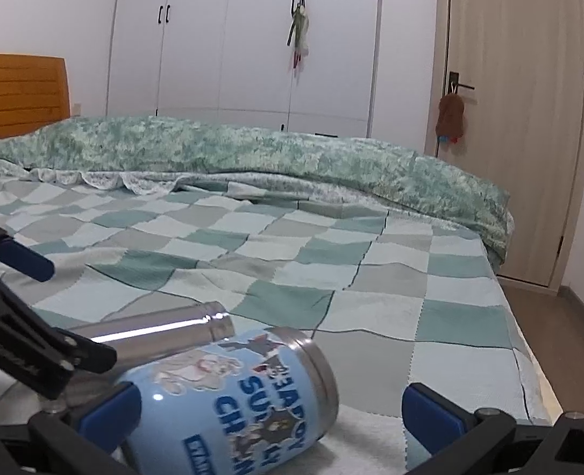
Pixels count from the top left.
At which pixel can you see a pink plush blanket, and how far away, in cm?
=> I'd need a view that shows the pink plush blanket, and this one doesn't.
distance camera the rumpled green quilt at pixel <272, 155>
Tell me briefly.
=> 100.2 cm from the camera.
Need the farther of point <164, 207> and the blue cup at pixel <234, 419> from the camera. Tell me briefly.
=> That would be point <164, 207>.
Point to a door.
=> <513, 91>
